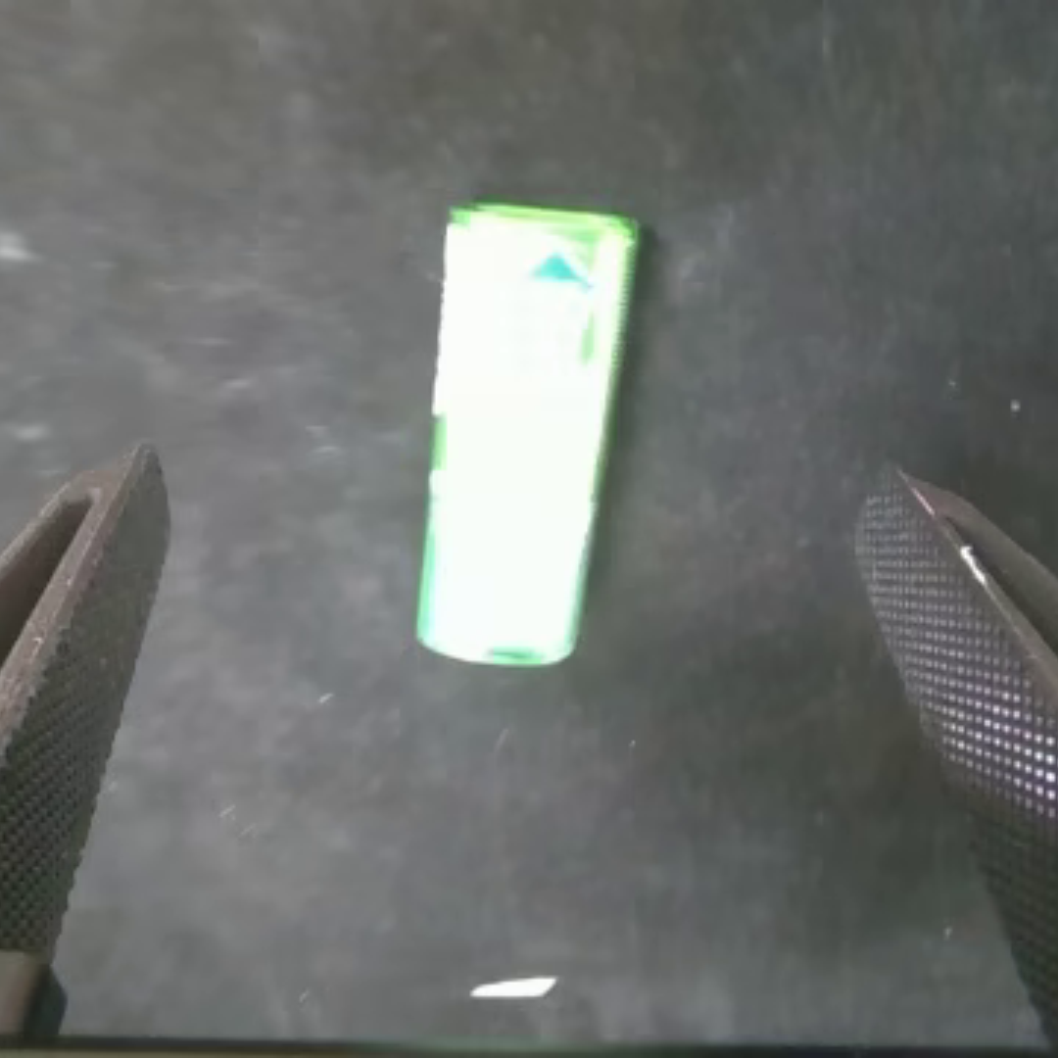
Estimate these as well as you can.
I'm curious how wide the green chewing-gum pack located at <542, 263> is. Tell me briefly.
The green chewing-gum pack located at <542, 263> is approximately 2.9 centimeters in width.

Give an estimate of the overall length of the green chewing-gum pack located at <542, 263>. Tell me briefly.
Tip to tip, the green chewing-gum pack located at <542, 263> measures about 8.1 centimeters.

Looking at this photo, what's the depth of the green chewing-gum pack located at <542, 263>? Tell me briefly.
The camera sees the green chewing-gum pack located at <542, 263> at a depth of 15.1 centimeters.

